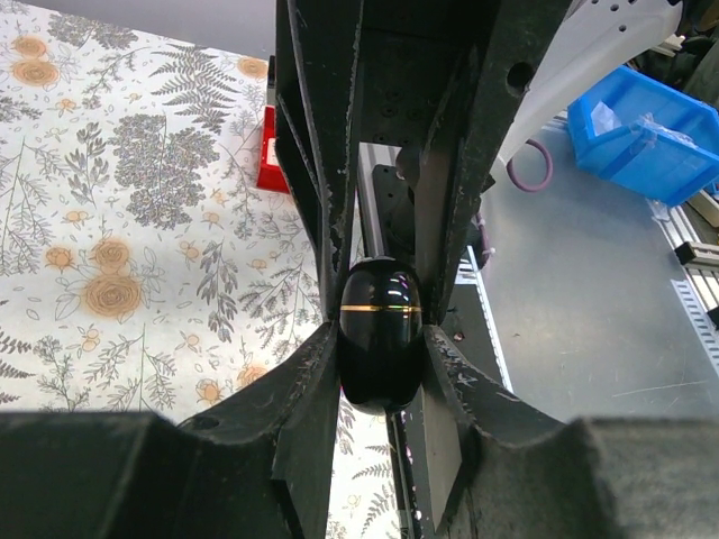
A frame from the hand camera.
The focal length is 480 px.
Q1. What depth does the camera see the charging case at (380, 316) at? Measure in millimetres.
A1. 123

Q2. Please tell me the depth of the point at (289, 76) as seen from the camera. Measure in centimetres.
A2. 15.8

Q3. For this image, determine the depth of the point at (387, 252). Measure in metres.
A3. 0.536

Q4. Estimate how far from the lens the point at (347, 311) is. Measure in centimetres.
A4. 12.5

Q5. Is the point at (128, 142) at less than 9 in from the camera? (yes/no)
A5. no

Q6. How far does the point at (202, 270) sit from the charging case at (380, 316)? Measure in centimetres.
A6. 36.8

